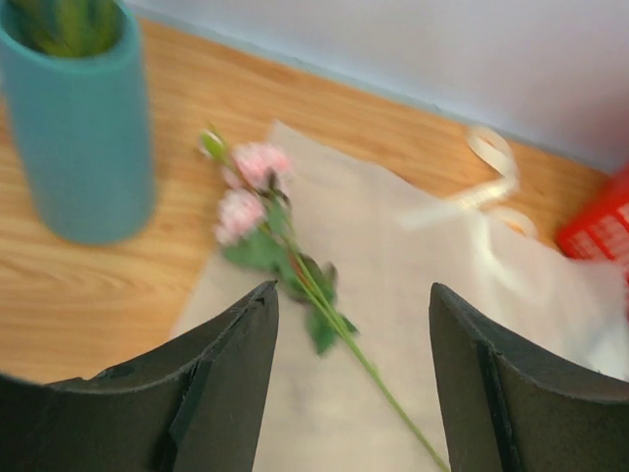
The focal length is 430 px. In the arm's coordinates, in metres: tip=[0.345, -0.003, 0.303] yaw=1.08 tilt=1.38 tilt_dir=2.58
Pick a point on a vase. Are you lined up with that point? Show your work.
Vase: pixel (78, 102)
Spot straight below the gripper: (239, 392)
Error right in the picture ≈ -0.135 m
Error up in the picture ≈ 0.126 m
Picture right, in the arm's axes = (cos(yaw), sin(yaw)) = (cos(1.08), sin(1.08)) = (0.471, 0.882)
Picture up, in the arm's axes = (-sin(yaw), cos(yaw)) = (-0.882, 0.471)
Move = error right × picture right + error up × picture up = -0.135 × (0.471, 0.882) + 0.126 × (-0.882, 0.471) = (-0.175, -0.060) m
Target = tip + move = (0.345, -0.003) + (-0.175, -0.060) = (0.170, -0.063) m
Length of the move = √((-0.175)² + (-0.060)²) = 0.185 m
Lined up (within 0.02 m)? 0.185 ≥ 0.02, so no
